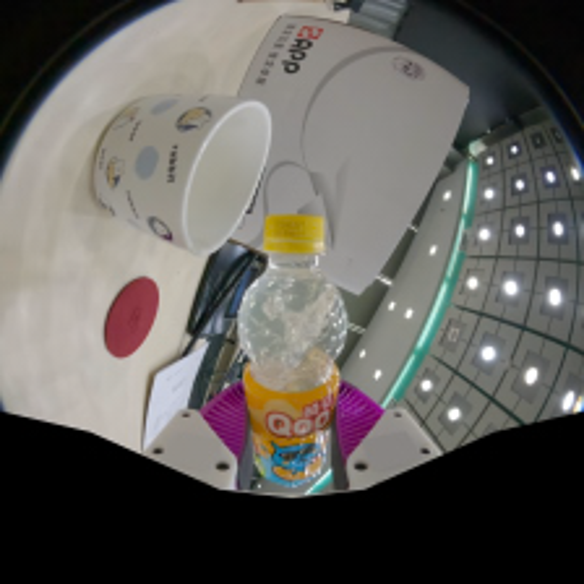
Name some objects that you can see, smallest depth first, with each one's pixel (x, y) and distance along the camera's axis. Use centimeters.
- white paper cup: [181, 170]; 6.8 cm
- red round coaster: [131, 314]; 18.0 cm
- white paper sheet: [170, 394]; 34.4 cm
- black plastic object: [212, 311]; 36.4 cm

